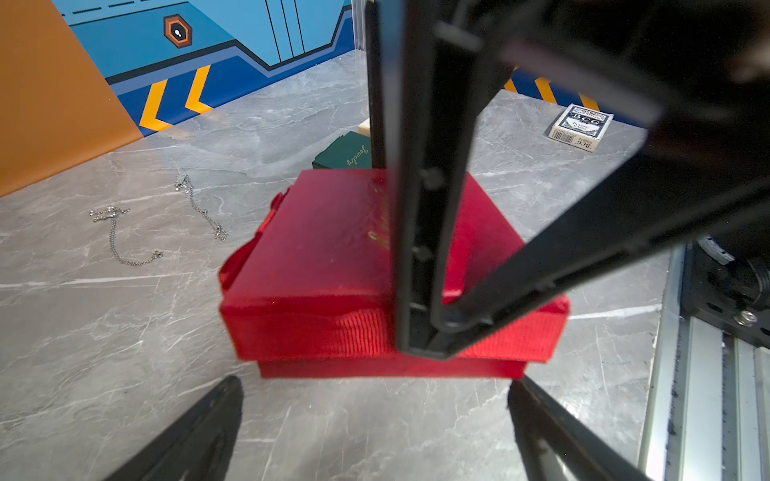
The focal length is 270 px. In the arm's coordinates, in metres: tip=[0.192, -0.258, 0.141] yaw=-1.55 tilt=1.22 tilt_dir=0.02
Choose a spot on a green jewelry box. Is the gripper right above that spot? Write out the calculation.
Green jewelry box: at (343, 154)
Going straight down, the gripper lands at: (377, 388)
Offset right in the picture ~ -0.043 m
Offset up in the picture ~ 0.285 m
Picture right, in the arm's axes = (cos(yaw), sin(yaw)) = (cos(-1.55), sin(-1.55)) = (0.021, -1.000)
Picture up, in the arm's axes = (-sin(yaw), cos(yaw)) = (1.000, 0.021)
Move = offset right * picture right + offset up * picture up = -0.043 * (0.021, -1.000) + 0.285 * (1.000, 0.021) = (0.284, 0.049) m
New position = tip + move = (0.192, -0.258) + (0.284, 0.049) = (0.476, -0.209) m
Length of the move = sqrt(0.284**2 + 0.049**2) = 0.288 m
Lined up (within 0.02 m)? 0.288 >= 0.02, so no
